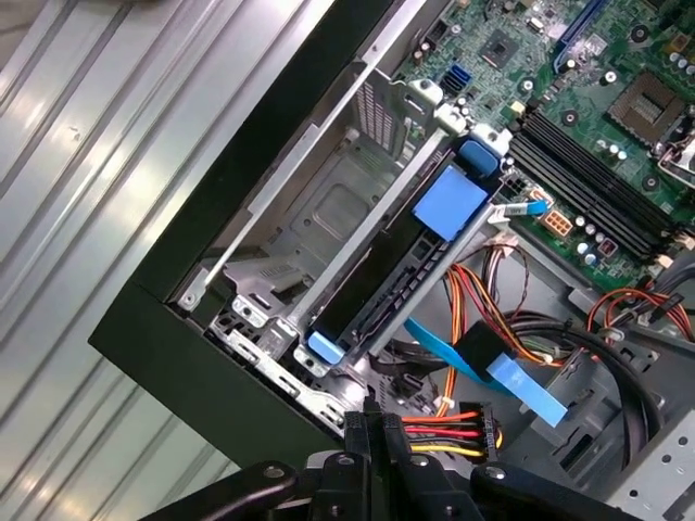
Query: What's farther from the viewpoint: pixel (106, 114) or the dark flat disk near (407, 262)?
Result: pixel (106, 114)
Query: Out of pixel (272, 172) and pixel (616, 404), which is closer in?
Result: pixel (272, 172)
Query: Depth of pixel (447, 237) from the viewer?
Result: around 7.2 inches
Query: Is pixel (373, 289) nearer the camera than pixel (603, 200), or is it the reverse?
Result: pixel (373, 289)
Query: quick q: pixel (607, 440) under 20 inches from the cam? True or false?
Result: true
